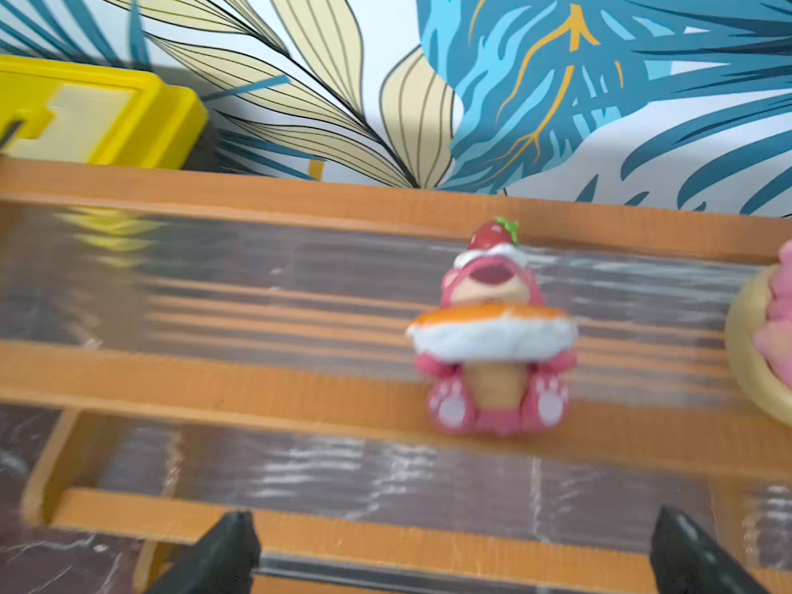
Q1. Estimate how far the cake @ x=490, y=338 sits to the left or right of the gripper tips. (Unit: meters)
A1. Right: 0.011 meters

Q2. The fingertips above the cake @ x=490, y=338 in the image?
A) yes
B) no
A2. B) no

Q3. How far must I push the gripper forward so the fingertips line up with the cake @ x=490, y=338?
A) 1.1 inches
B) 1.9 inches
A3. B) 1.9 inches

